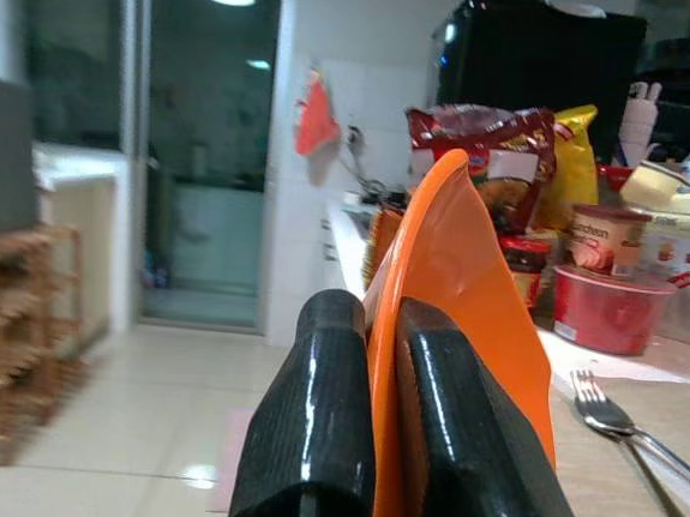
1. Please determine how far apart the metal fork @ 618,432 and the red tub @ 607,306 are. Answer in a sentence.
The metal fork @ 618,432 and the red tub @ 607,306 sit about 216 mm from each other.
2. Please determine how far apart point 541,361 and point 565,377 are. Answer in a sentence.
Point 541,361 and point 565,377 sit about 338 mm from each other.
3. Please determine how far apart point 609,295 and point 471,377 are. Answer in a sentence.
Point 609,295 and point 471,377 sit about 566 mm from each other.
4. Please determine how far apart point 636,367 and point 562,316 are. Answer in a sentence.
Point 636,367 and point 562,316 sit about 98 mm from each other.
5. How far is the metal fork @ 618,432 from where the picture was taken? Answer in a sentence.
The camera sees the metal fork @ 618,432 at a depth of 382 mm.
6. Out of the red tub @ 607,306 and point 365,414, which is closer in? Answer in a sentence.
The red tub @ 607,306 and point 365,414 differ in depth, and the closer of them is point 365,414.
7. Of point 562,316 and point 471,377, which lies nearer to the camera? Answer in a sentence.
Comparing point 562,316 with point 471,377, the nearer to the camera is point 471,377.
